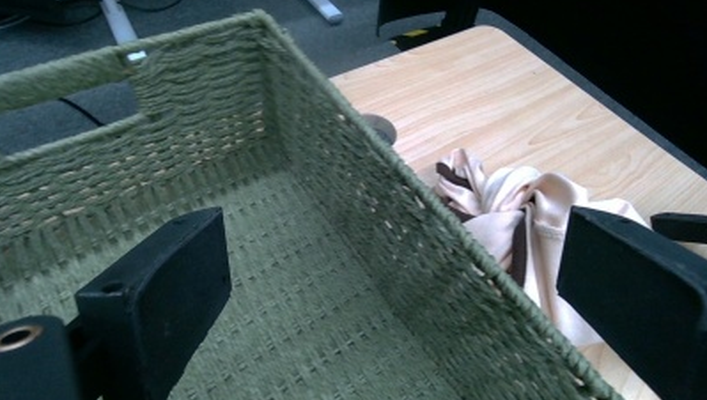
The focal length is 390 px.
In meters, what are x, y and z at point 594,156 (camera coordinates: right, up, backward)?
(0.238, 0.043, -0.376)

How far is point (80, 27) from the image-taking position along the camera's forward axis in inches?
55.56

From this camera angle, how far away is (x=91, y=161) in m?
0.257

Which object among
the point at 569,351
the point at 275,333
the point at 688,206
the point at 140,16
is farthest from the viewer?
the point at 140,16

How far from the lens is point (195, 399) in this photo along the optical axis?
0.223m

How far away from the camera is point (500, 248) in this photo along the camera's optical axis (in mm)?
235

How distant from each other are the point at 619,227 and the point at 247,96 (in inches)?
10.46

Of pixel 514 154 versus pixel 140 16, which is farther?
pixel 140 16

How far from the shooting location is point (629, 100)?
4.129ft

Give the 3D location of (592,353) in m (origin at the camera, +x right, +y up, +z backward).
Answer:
(0.168, -0.108, -0.265)

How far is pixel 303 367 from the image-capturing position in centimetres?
23.7

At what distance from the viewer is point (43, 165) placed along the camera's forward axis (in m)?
0.240

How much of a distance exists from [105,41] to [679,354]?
172.0cm

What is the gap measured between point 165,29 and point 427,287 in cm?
160.6

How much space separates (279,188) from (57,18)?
5.199ft

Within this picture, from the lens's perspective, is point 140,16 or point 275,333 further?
point 140,16

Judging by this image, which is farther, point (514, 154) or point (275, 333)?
point (514, 154)

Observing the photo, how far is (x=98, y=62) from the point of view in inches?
8.44

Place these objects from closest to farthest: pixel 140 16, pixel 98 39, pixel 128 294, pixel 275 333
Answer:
pixel 128 294 < pixel 275 333 < pixel 98 39 < pixel 140 16

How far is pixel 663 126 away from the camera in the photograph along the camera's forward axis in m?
1.205

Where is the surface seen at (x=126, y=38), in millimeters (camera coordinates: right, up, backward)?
(-797, 569, -1354)

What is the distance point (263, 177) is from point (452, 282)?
0.614 feet

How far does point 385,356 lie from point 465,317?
7.8 centimetres
